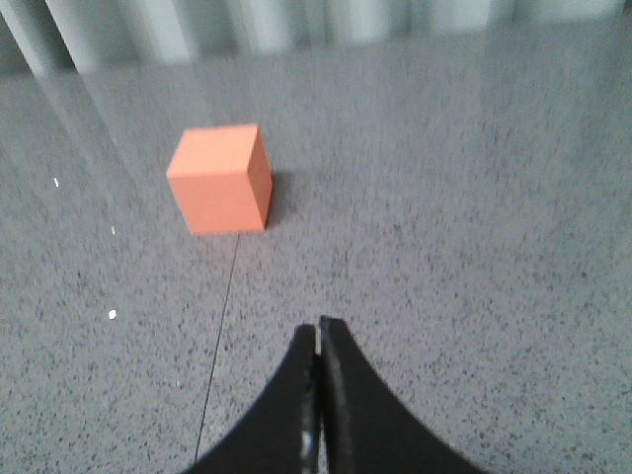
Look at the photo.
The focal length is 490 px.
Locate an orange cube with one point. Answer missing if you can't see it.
column 220, row 179

